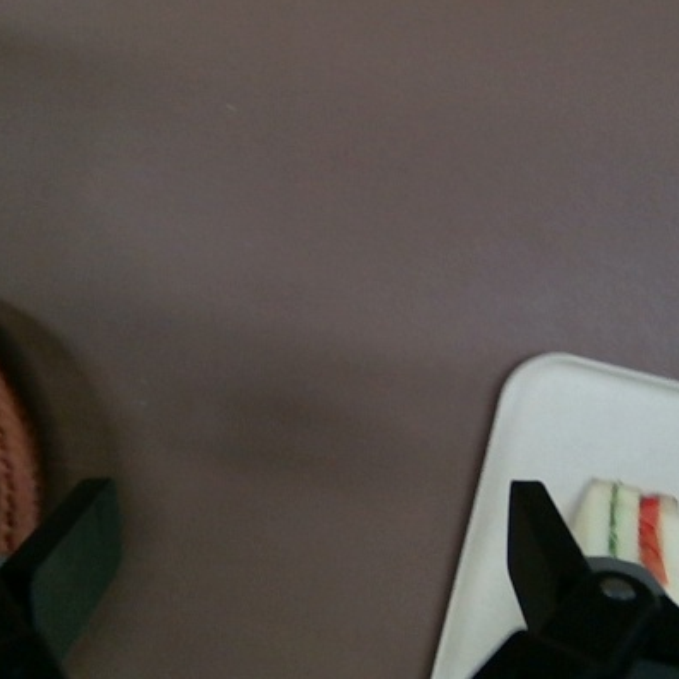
In the gripper's frame, the sandwich at pixel (x=636, y=535)'s up/down displacement from the approach line is 128 mm down.
In the pointing direction, the distance still to close between the jaws and the sandwich at pixel (x=636, y=535) is 192 mm.
Seen from the wrist camera, the sandwich at pixel (x=636, y=535) is offset from the fingertips by 166 mm right.
